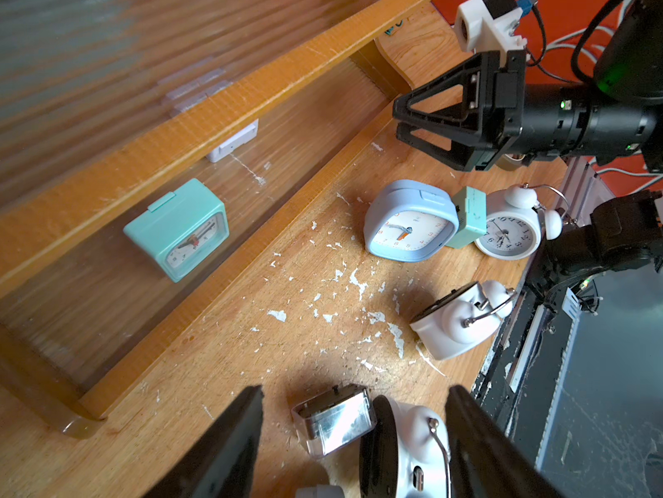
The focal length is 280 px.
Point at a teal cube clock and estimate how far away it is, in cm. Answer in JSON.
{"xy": [180, 230], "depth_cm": 19.6}
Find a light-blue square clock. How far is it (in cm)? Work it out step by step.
Position in the image: (411, 216)
Endpoints: (367, 210), (454, 233)
Apparent span = sqrt((454 - 367)**2 + (233 - 210)**2) = 90 px
True span ~ 9.7 cm
Depth = focal length * true span / apparent span = 280 * 9.7 / 90 = 30.2 cm
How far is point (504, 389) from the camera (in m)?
0.36
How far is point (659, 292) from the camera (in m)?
0.59
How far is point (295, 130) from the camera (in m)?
0.35
